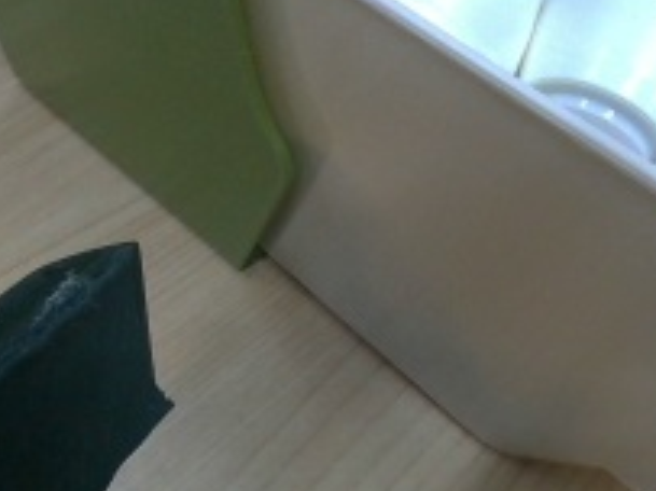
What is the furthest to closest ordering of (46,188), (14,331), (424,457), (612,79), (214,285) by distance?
(46,188), (214,285), (424,457), (612,79), (14,331)

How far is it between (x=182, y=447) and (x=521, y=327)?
10.2 centimetres

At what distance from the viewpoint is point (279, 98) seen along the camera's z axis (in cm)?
13.9

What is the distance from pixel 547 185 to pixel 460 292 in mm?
52

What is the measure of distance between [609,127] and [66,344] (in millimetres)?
105

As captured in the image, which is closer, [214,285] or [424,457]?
[424,457]

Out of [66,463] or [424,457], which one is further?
[424,457]

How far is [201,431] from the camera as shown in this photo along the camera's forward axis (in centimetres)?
18.3

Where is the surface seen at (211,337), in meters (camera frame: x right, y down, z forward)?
(-0.031, 0.026, 0.199)

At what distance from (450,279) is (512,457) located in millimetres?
67

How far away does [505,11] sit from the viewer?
13.9 centimetres

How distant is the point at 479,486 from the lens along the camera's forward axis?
0.561ft

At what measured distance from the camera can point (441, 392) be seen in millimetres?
174

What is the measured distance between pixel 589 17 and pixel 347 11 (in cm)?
6.0

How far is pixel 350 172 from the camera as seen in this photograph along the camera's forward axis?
138 mm

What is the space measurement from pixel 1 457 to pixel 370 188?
84mm

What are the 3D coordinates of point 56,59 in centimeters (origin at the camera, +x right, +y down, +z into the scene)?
(-7.7, -5.3, 21.1)

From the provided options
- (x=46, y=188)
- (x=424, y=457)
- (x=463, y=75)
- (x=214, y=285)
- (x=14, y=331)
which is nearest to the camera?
(x=14, y=331)

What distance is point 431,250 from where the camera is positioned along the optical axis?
13.1 centimetres

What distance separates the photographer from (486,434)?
17.0cm

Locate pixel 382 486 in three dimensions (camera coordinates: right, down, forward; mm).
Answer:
(14, 60, 172)

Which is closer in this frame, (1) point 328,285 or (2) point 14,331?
(2) point 14,331

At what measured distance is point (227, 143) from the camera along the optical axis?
0.523 ft
